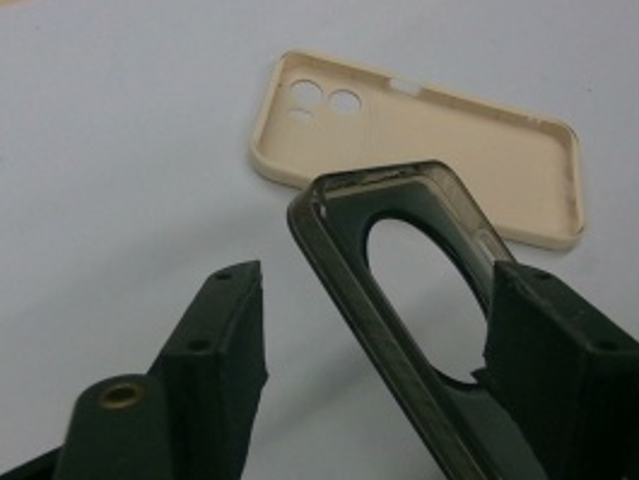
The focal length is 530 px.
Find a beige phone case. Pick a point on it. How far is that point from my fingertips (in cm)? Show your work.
Where the fingertips would meet: at (379, 300), depth ≈ 11.4 cm
Beige phone case: at (428, 145), depth ≈ 27.8 cm
Ahead = object depth − fingertip depth = 27.8 − 11.4 = 16.4 cm
Right of the fingertips ≈ 4.0 cm
Down from the fingertips ≈ -7.1 cm
Total distance = √(ahead² + right² + down²) = √(16.4² + 4.0² + (-7.1)²) = 18.3 cm
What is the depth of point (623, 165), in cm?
29.9
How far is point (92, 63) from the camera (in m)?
0.267
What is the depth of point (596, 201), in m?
0.284
